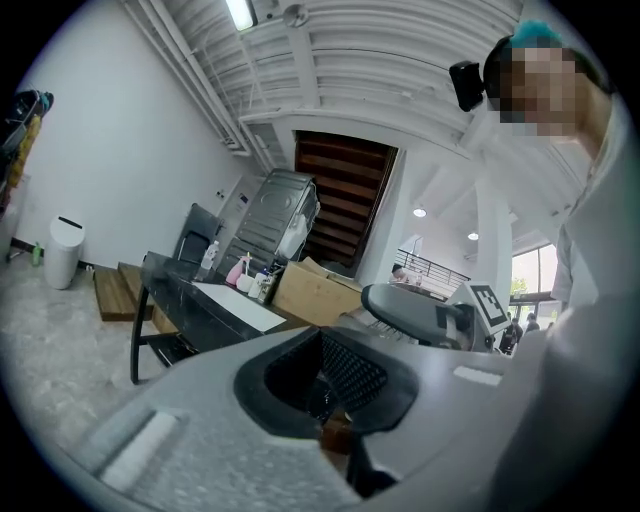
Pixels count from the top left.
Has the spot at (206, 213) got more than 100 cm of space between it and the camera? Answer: yes
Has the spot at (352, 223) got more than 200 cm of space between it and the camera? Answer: yes
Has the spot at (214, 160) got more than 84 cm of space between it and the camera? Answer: yes
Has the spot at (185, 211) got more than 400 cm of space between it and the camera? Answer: no
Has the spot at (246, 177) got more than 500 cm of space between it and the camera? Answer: no
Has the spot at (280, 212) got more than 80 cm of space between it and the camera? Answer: yes
